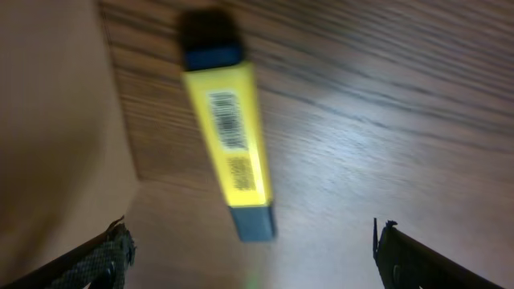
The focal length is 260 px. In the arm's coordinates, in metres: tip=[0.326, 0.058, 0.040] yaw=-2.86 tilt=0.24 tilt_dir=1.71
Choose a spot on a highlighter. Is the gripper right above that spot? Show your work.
Highlighter: at (229, 152)
Going straight down, the gripper lands at: (257, 170)
Gap right in the image ≈ -0.012 m
Gap up in the image ≈ 0.011 m
Image right, in the arm's axes = (cos(yaw), sin(yaw)) = (cos(-2.86), sin(-2.86)) = (-0.961, -0.278)
Image up, in the arm's axes = (-sin(yaw), cos(yaw)) = (0.278, -0.961)
Move = gap right × image right + gap up × image up = -0.012 × (-0.961, -0.278) + 0.011 × (0.278, -0.961) = (0.015, -0.007) m
Target = tip + move = (0.326, 0.058) + (0.015, -0.007) = (0.341, 0.051) m
Length of the move = √(0.015² + (-0.007)²) = 0.017 m
Lined up (within 0.02 m)? 0.017 < 0.02, so yes
